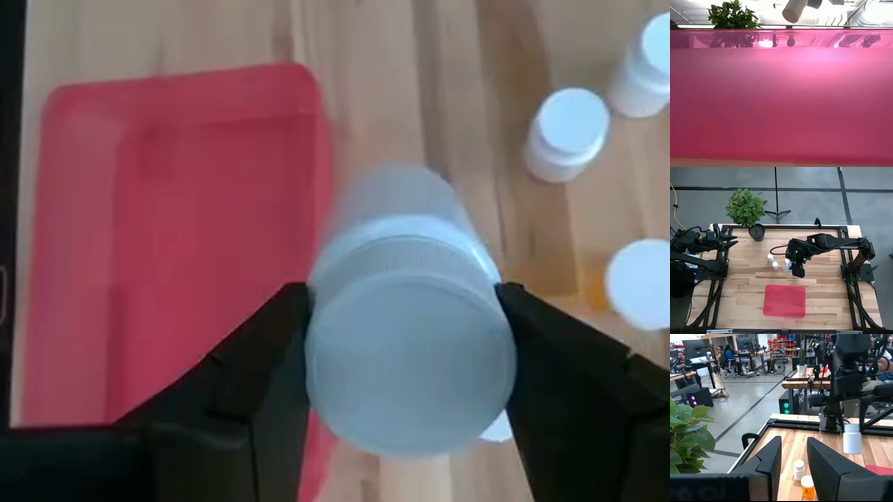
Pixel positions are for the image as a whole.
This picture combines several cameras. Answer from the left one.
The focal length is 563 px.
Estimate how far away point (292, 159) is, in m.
0.397
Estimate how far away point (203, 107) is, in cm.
39.3
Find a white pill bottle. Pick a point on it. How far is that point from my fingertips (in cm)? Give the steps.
Where the fingertips would meet: at (412, 304), depth ~ 10.9 cm
White pill bottle: at (410, 337), depth ~ 8.9 cm
Forward = object depth - fingertip depth = 8.9 - 10.9 = -2.0 cm
Right of the fingertips ~ -0.2 cm
Down from the fingertips ~ 0.2 cm
Total distance = sqrt(forward**2 + right**2 + down**2) = sqrt((-2.0)**2 + (-0.2)**2 + 0.2**2) = 2.0 cm
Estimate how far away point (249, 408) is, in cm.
6.2
